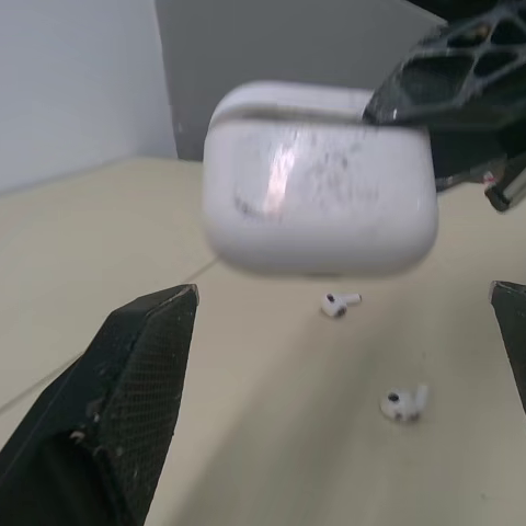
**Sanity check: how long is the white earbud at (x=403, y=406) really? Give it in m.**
0.022 meters

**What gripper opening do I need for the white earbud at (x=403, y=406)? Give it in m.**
0.015 meters

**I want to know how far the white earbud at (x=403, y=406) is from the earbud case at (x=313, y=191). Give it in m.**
0.152 meters

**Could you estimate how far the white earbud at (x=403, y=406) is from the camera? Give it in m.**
0.204 meters

